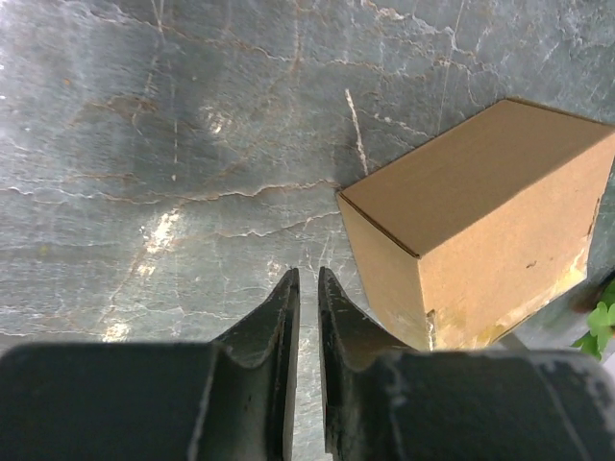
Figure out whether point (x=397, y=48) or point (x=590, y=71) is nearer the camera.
point (x=397, y=48)
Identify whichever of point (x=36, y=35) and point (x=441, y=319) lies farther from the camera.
point (x=441, y=319)
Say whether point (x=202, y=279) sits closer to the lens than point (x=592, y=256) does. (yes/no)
yes
